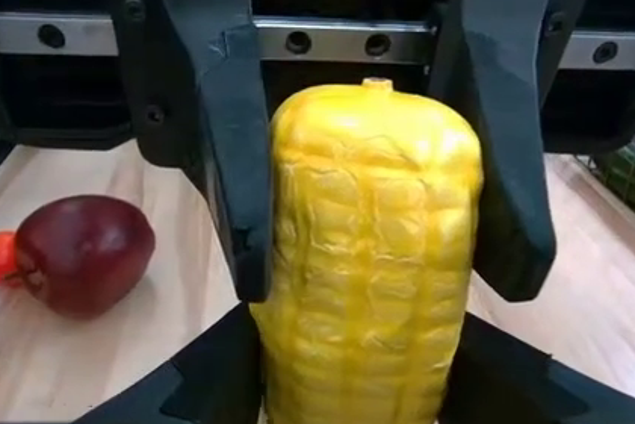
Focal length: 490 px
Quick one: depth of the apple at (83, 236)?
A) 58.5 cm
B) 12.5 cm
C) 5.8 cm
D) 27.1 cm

D) 27.1 cm

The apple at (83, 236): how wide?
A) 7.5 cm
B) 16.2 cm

A) 7.5 cm

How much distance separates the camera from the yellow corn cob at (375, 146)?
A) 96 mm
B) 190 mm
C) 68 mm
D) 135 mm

C) 68 mm

